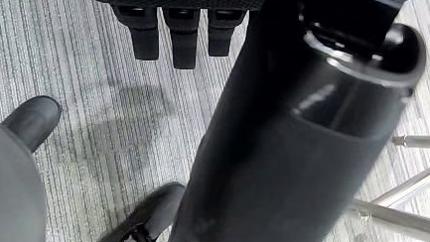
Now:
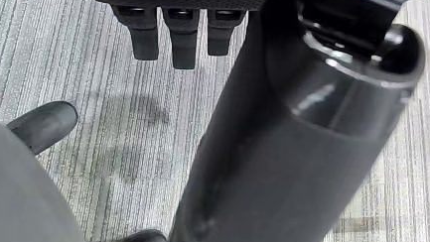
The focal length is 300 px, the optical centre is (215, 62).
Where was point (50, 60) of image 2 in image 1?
[9, 60]
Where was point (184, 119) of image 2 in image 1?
[166, 77]
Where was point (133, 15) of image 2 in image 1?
on the gripper
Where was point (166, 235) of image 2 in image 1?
[183, 183]
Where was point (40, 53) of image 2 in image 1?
out of view
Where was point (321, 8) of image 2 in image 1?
on the gripper
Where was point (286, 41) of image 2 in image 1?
on the gripper
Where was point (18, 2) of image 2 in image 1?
out of view
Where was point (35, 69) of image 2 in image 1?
out of view
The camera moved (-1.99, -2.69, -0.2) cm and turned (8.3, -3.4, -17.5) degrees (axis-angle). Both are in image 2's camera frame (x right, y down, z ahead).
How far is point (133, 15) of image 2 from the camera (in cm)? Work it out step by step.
Same point in image 1: it moves with the camera, so can't triangulate
Depth: about 11.6 cm
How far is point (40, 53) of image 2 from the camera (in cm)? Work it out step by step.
Same point in image 1: out of view, so can't triangulate
Depth: about 56.2 cm
